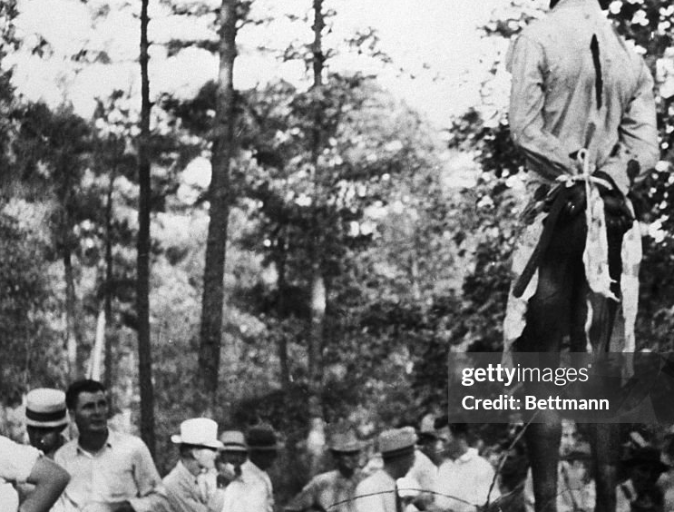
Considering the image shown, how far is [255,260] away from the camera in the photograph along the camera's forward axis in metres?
30.6

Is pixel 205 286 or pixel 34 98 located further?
pixel 34 98

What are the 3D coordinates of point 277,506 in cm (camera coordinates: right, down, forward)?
(-66, 274, 1725)

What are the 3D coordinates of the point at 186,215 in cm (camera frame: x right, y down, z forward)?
(-235, -63, 2462)

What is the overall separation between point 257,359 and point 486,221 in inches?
889

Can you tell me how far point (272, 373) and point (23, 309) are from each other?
11.3 m

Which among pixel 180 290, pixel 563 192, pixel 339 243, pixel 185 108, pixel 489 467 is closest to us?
pixel 563 192

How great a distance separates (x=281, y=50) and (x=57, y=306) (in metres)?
8.49

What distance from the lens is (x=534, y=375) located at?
4.88m

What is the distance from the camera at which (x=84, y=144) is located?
25.3m

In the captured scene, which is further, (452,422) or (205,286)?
(205,286)

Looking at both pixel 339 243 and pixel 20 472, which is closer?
pixel 20 472

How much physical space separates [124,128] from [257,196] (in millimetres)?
2298

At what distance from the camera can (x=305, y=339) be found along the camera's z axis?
1118 inches

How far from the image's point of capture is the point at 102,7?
871 inches

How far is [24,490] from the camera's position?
7111 millimetres

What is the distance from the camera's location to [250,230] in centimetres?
2660

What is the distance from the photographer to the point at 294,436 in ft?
80.3

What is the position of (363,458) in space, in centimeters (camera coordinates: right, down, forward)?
(17, 131, 1017)

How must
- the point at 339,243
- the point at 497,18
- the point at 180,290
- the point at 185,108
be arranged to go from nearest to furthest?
1. the point at 497,18
2. the point at 185,108
3. the point at 339,243
4. the point at 180,290

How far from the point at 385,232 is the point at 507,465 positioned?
2415 cm

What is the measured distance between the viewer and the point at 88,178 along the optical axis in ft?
86.6

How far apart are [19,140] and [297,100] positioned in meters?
4.35
